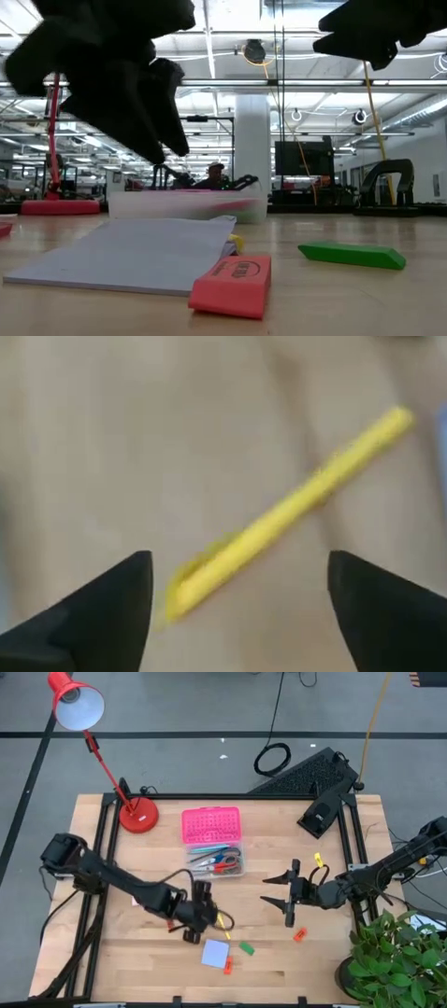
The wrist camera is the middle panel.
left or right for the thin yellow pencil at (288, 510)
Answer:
right
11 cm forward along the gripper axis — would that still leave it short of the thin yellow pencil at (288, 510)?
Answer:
no
